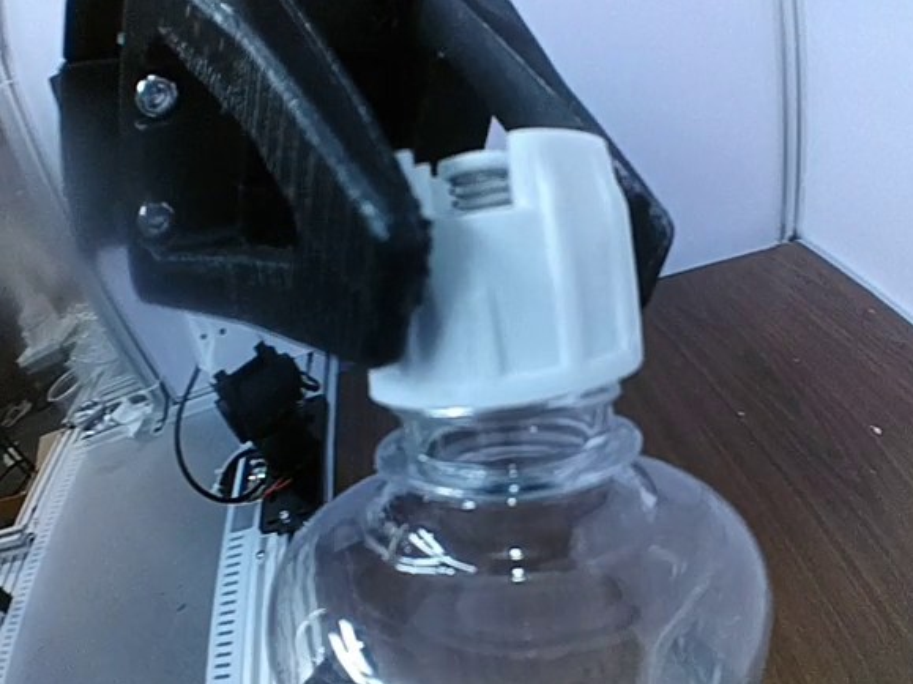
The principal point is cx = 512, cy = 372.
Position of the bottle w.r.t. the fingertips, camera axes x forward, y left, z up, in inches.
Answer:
(-1.3, 0.0, 1.2)
